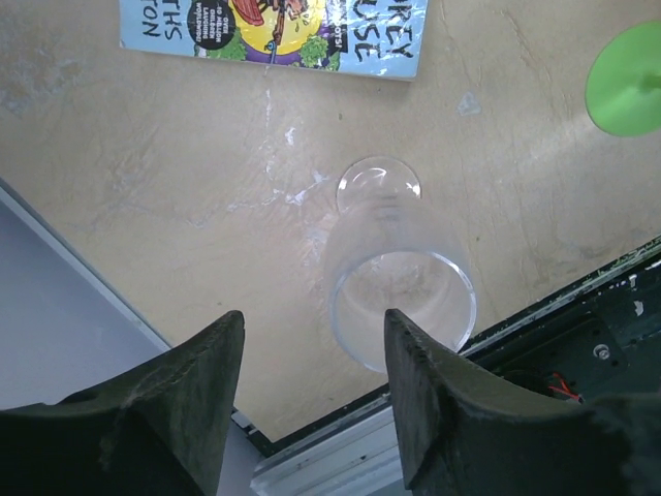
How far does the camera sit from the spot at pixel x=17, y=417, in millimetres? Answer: Around 41mm.
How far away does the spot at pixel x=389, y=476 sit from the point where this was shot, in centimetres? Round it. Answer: Around 44cm.
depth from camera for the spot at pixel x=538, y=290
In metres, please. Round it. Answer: Around 0.35m.
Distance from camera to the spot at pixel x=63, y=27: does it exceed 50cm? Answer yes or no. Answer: No.
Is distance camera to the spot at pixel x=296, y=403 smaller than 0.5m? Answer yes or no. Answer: Yes.
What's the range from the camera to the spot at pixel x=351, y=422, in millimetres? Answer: Around 416mm.
